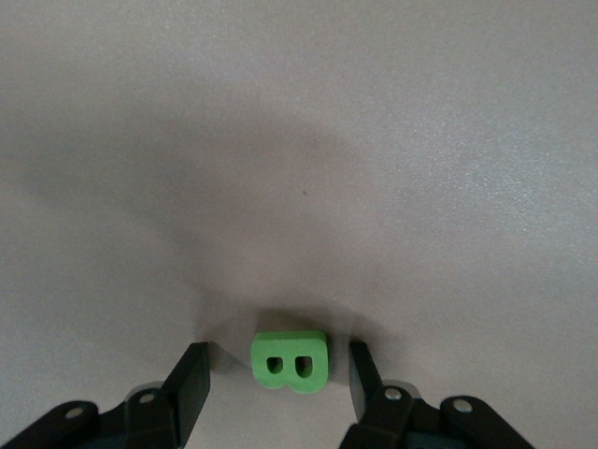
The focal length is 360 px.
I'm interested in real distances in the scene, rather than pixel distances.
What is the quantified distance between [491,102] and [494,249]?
55mm

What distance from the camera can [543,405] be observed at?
15.1cm

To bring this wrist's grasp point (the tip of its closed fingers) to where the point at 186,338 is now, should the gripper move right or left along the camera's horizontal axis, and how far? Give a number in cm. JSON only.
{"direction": "left", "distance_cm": 3.8}

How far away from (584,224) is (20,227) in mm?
224

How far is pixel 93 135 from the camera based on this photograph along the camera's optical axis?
139 millimetres

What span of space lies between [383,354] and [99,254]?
12.5 cm

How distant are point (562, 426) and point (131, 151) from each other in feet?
0.691

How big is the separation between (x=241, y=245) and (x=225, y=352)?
0.048m

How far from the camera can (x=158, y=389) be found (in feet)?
0.381

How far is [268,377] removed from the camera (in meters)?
0.144

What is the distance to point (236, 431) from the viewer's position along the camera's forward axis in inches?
6.34

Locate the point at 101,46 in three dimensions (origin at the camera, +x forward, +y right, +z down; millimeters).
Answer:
(132, -74, -66)

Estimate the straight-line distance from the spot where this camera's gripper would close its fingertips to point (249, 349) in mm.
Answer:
18

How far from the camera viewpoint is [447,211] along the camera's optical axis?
0.137 m

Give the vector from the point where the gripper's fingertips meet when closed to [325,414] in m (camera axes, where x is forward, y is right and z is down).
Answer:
(-0.007, 0.021, 0.023)

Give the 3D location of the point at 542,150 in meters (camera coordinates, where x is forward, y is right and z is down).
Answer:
(0.131, 0.088, -0.028)

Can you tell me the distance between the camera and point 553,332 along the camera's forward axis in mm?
144

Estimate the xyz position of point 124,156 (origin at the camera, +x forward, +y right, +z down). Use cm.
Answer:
(14.0, -6.9, -2.7)

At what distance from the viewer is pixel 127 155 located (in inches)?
5.49

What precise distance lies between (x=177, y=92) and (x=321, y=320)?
0.105m

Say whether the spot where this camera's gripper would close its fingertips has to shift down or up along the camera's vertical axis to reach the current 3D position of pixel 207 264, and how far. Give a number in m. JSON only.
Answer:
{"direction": "up", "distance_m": 0.044}

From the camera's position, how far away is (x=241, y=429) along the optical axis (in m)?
0.161
